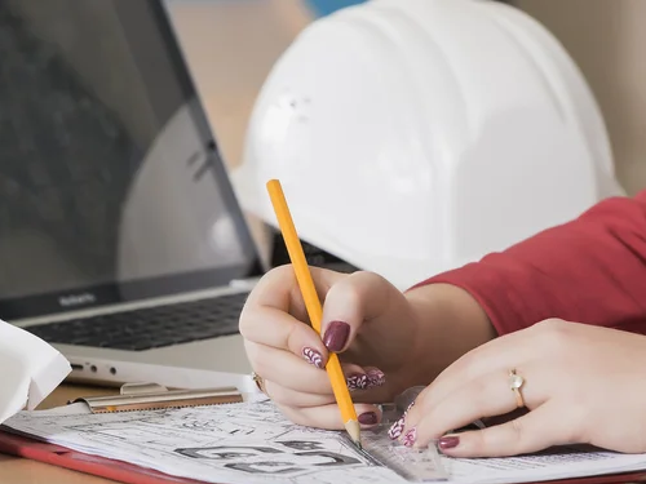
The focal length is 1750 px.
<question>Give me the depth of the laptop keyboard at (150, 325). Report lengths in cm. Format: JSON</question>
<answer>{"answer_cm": 131.5}</answer>
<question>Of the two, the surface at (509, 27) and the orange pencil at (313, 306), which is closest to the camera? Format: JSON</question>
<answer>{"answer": "orange pencil at (313, 306)"}</answer>
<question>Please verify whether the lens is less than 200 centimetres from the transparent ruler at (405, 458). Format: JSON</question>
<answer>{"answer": true}</answer>
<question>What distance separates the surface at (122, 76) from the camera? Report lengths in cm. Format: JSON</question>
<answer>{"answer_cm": 152.7}</answer>
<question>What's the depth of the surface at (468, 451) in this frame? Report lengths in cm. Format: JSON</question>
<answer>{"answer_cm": 89.9}</answer>
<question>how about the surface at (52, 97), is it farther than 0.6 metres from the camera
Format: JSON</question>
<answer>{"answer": true}</answer>
